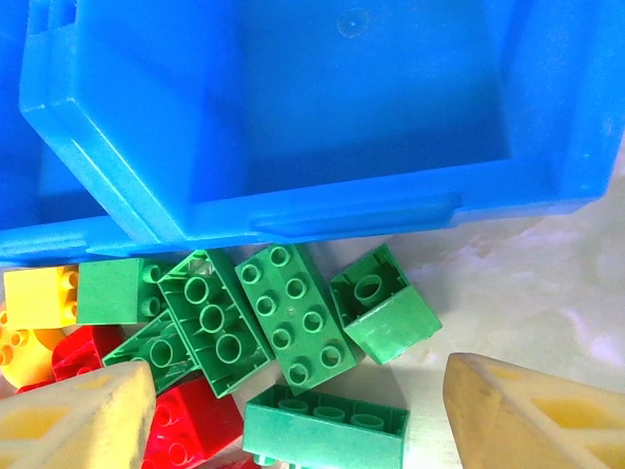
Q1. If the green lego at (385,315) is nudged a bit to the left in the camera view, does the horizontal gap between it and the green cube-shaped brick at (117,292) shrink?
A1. Yes.

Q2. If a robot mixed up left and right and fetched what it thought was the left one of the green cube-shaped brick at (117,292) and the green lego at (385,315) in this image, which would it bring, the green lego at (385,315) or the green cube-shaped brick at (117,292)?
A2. The green lego.

